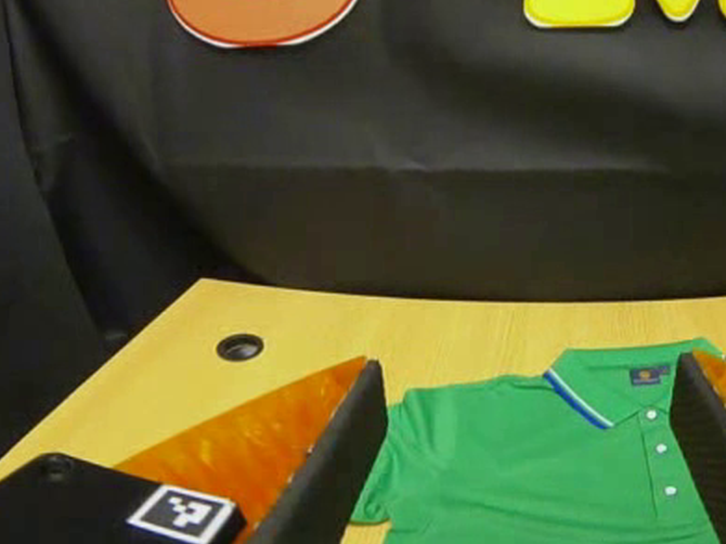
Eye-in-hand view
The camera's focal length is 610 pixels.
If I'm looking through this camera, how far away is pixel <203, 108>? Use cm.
Maybe 66.6 centimetres.
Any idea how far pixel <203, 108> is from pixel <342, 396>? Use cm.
Approximately 60.5 centimetres.
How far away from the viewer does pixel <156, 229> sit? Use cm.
Close to 77.9 centimetres.
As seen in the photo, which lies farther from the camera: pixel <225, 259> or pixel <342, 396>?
Farther: pixel <225, 259>
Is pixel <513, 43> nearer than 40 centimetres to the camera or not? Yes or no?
No
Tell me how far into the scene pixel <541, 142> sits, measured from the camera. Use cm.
Roughly 55.7 centimetres from the viewpoint.
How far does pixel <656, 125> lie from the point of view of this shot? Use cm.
The camera is 50.6 centimetres from pixel <656, 125>.
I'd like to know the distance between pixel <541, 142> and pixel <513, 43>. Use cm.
~11.6 centimetres
